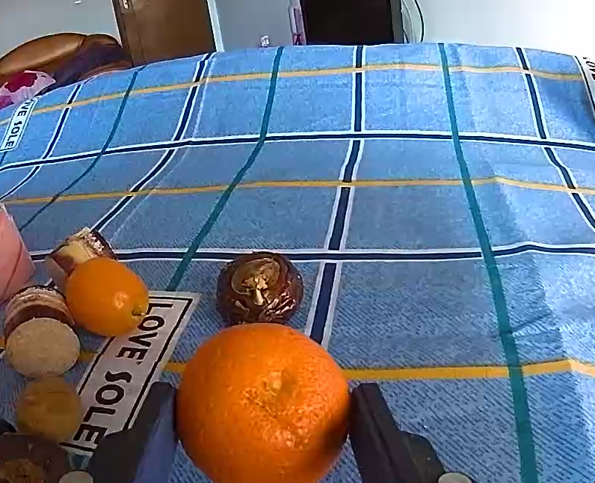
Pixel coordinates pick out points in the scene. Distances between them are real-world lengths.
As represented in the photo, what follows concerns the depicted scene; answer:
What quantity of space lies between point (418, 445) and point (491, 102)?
34.0 centimetres

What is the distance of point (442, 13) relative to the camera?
56.29 inches

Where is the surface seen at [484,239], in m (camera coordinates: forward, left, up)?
(0.227, -0.098, 0.002)

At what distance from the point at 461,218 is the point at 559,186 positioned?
0.297 ft

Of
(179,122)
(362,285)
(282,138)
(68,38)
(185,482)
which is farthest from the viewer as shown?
(68,38)

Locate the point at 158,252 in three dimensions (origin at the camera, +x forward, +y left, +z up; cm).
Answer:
(25.3, 7.9, -0.6)

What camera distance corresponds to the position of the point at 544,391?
143 mm

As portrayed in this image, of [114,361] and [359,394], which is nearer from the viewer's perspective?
[359,394]

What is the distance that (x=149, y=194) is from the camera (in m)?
0.321

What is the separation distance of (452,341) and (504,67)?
0.305 meters

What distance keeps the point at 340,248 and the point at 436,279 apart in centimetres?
5.5

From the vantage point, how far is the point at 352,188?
29.2cm

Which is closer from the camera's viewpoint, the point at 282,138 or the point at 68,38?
the point at 282,138

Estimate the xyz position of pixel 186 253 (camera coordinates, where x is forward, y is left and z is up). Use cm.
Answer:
(24.9, 6.1, -0.6)

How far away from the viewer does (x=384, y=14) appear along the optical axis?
148.1 cm

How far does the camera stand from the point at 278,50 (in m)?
0.425

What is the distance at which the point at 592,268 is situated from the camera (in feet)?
0.642

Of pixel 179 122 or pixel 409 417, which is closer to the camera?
pixel 409 417

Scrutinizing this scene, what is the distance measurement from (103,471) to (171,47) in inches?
182.82

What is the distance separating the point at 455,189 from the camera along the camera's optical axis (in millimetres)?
275

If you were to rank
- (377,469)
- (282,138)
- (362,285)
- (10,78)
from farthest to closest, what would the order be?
(10,78) > (282,138) > (362,285) > (377,469)

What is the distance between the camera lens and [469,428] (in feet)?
0.455

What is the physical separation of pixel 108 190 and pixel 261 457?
11.56 inches
